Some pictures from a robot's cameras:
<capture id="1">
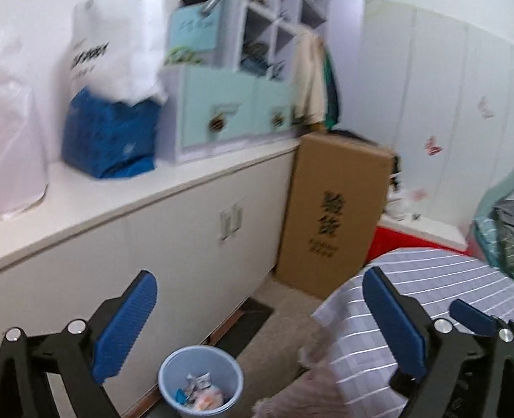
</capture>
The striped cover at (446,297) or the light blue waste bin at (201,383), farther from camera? The light blue waste bin
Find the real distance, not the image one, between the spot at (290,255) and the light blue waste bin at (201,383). 32 inches
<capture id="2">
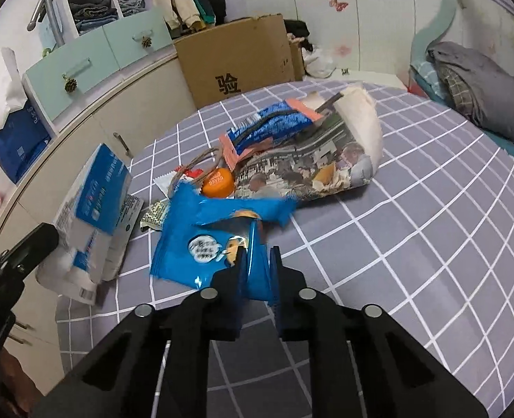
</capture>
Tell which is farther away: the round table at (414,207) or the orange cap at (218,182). The orange cap
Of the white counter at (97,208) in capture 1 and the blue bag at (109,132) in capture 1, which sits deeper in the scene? The blue bag
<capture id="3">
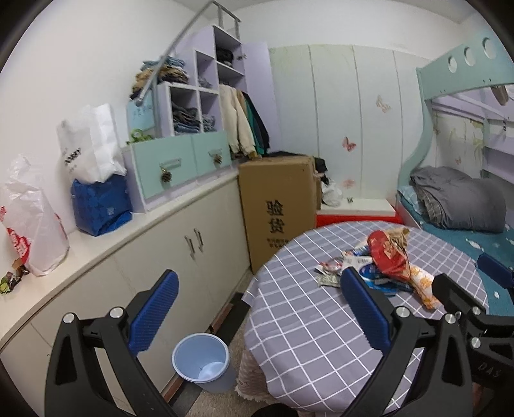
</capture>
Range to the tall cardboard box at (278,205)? 47 inches
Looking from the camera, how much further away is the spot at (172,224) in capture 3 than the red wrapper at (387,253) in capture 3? 17 inches
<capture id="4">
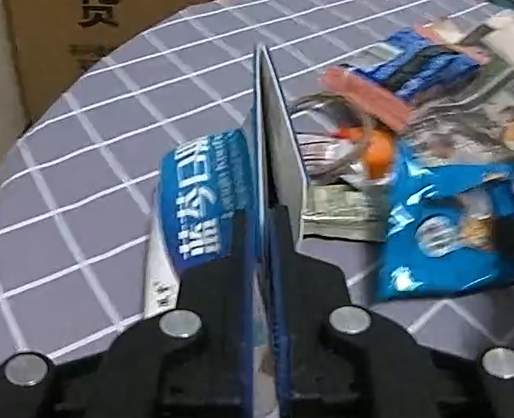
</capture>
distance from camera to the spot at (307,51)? 13 inches
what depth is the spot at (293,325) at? 3 inches
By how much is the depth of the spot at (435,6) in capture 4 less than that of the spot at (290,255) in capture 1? 38 inches
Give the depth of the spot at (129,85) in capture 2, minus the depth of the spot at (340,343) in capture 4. 21 inches
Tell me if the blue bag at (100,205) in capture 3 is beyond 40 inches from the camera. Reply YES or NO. NO
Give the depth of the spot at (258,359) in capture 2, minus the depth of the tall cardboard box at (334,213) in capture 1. -43 inches
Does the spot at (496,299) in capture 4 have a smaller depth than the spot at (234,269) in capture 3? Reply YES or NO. YES
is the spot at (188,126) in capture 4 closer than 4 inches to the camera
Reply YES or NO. NO
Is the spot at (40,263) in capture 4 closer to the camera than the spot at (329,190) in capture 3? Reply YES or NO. YES
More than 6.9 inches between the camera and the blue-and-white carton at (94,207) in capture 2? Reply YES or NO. NO
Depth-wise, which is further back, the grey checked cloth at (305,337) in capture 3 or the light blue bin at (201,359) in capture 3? The light blue bin
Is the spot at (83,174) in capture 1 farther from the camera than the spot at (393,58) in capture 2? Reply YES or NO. NO
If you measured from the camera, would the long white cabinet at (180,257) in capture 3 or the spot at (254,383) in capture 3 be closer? The spot at (254,383) in capture 3
